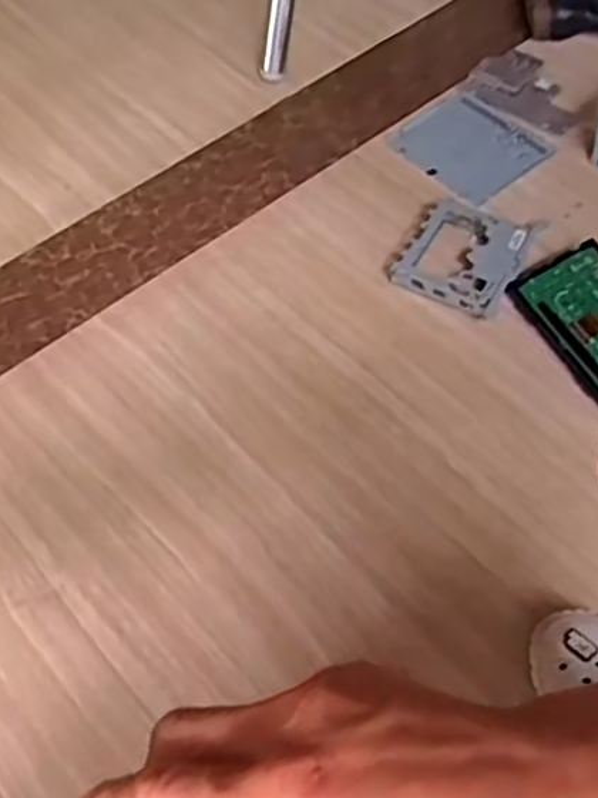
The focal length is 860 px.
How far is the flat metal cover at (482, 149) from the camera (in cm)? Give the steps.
Edge pixels: (393, 142), (553, 153)
True size ≈ 22.1 cm
Size in the image = sqrt((553 - 393)^2 + (153 - 142)^2) = 160 px
Distance = focal length * true size / size in the image = 860 * 22.1 / 160 = 118.8 cm
